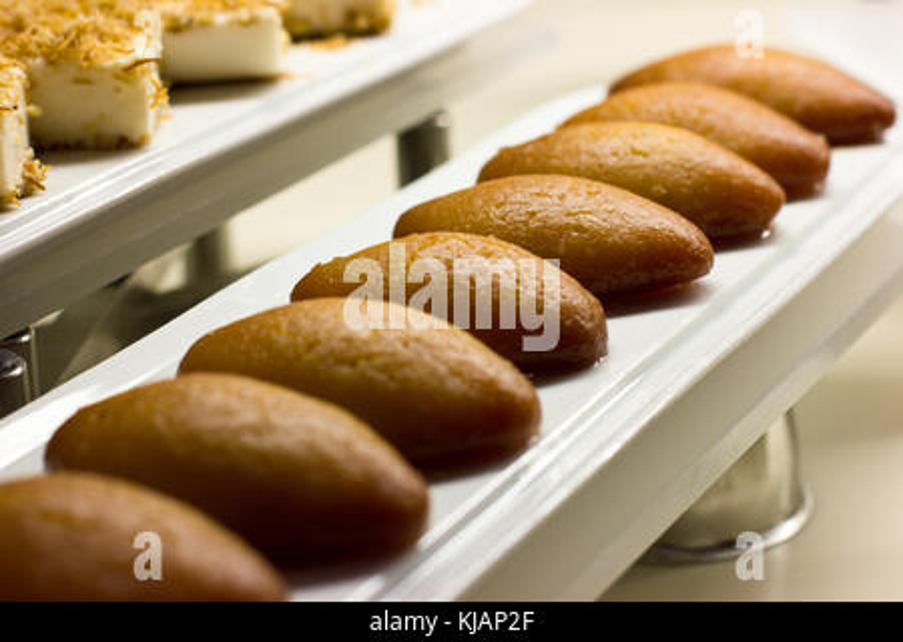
- Let me know the depth of the golden brown pastry seen at (255, 462). In m, please. Answer in JSON.
- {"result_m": 0.465}
- Let me know the depth of the surface at (580, 464). In m, please. Answer in JSON.
- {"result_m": 0.507}
- Let me know the depth of the surface at (231, 436). In m, please. Answer in JSON.
- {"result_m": 0.469}
